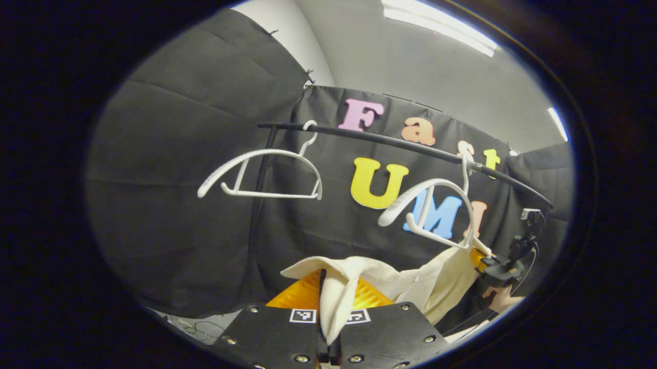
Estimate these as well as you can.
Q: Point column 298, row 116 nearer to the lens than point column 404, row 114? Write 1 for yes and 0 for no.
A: 0
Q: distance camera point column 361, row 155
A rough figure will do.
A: around 902 mm
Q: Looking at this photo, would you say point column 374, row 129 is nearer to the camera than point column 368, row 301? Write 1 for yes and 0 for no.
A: 0
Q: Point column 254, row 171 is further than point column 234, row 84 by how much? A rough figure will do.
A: around 334 mm
